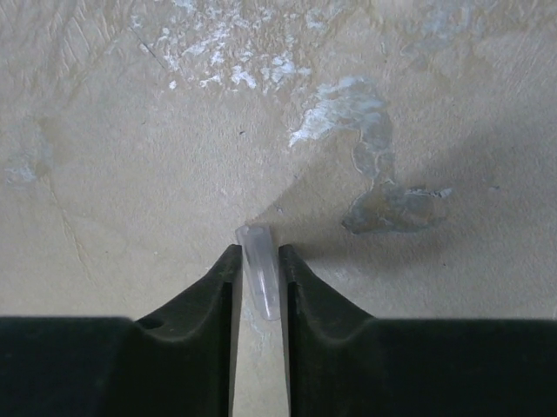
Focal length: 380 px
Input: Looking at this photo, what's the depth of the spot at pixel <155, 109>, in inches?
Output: 5.6
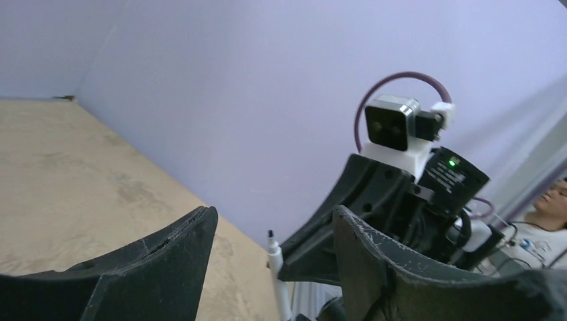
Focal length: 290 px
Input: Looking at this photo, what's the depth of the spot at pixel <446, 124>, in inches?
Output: 9.5
